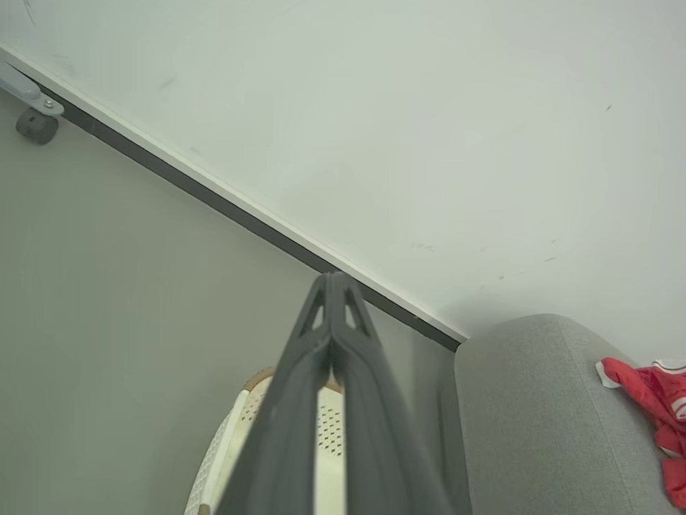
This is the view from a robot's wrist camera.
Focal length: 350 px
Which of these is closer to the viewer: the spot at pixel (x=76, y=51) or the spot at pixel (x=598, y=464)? the spot at pixel (x=598, y=464)
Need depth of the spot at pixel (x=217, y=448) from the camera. Somewhere near 13.1 inches.
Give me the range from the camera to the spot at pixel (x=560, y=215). Around 26.1 inches.
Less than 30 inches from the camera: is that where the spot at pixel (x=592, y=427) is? yes
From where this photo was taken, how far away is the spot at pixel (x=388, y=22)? Its depth is about 20.1 inches.
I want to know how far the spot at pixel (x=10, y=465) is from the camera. Maybe 13.1 inches.
